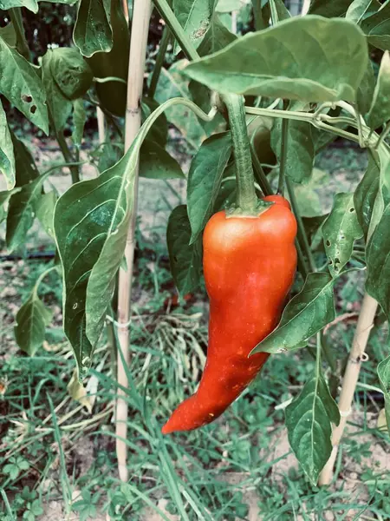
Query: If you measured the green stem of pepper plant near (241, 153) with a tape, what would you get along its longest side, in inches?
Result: 2.7 inches
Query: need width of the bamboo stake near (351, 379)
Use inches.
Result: 0.4 inches
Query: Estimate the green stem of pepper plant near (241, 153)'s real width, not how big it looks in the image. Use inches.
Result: 0.4 inches
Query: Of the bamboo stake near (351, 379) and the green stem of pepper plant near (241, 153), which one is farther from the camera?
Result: the bamboo stake
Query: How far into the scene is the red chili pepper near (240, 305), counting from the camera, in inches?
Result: 17.5 inches
